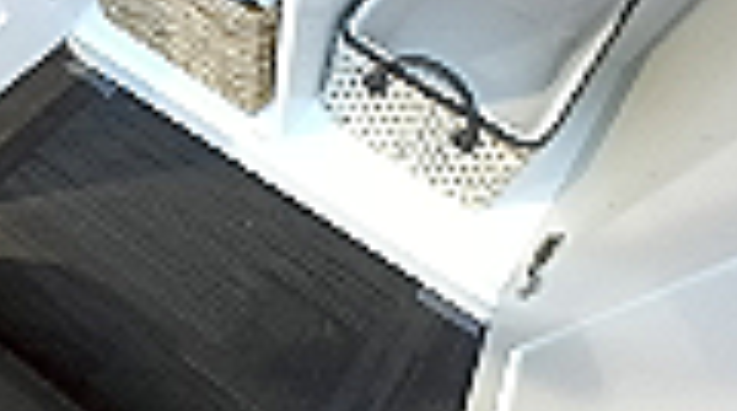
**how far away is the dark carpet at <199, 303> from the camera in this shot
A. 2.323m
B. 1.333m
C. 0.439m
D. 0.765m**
D. 0.765m

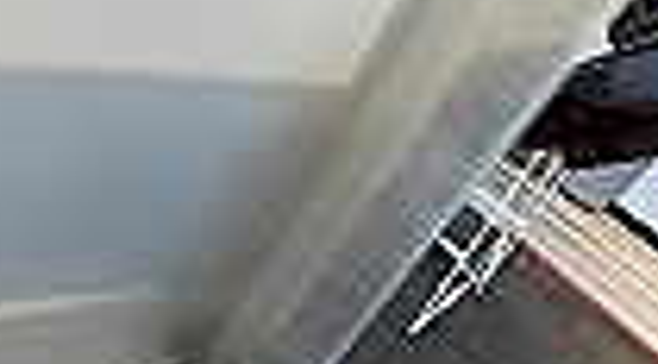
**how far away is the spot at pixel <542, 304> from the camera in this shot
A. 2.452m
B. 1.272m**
A. 2.452m

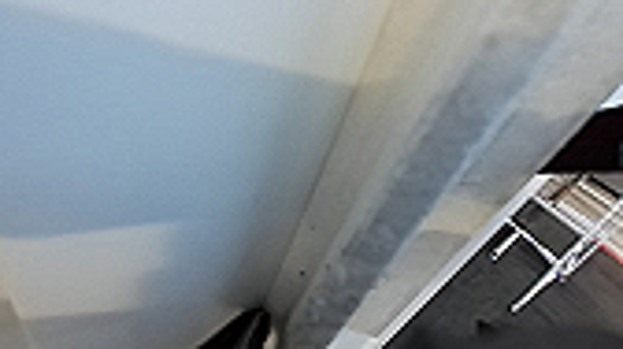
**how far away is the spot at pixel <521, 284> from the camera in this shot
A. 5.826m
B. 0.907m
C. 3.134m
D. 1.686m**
D. 1.686m

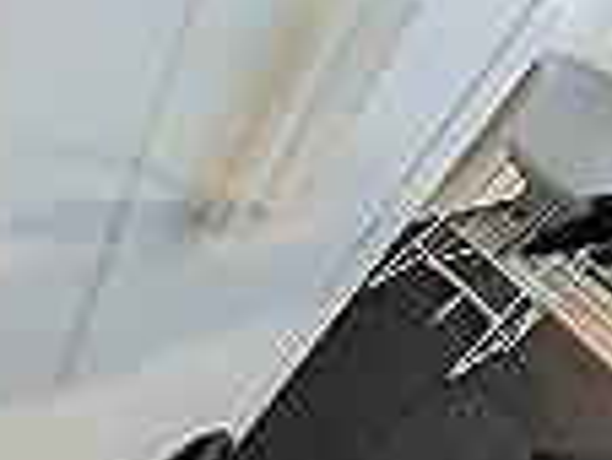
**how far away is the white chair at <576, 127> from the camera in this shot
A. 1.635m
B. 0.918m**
A. 1.635m

